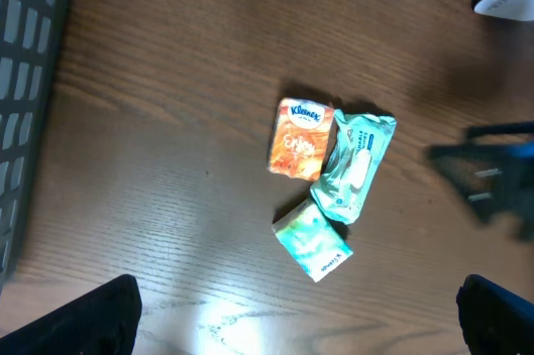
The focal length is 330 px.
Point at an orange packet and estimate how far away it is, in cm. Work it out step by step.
Position in the image: (304, 117)
Endpoints: (293, 176), (308, 101)
Size in the image = √((308 − 293)² + (176 − 101)²) = 76 px
True size ≈ 7.3 cm
Depth = focal length × true size ÷ size in the image = 330 × 7.3 ÷ 76 = 31.7 cm
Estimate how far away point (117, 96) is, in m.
0.304
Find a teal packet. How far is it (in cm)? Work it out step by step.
Position in the image: (339, 189)
Endpoints: (332, 219), (367, 114)
Size in the image = √((367 − 332)² + (219 − 114)²) = 111 px
True size ≈ 11.3 cm
Depth = focal length × true size ÷ size in the image = 330 × 11.3 ÷ 111 = 33.6 cm
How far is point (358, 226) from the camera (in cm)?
37.6
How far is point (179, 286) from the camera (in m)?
0.348
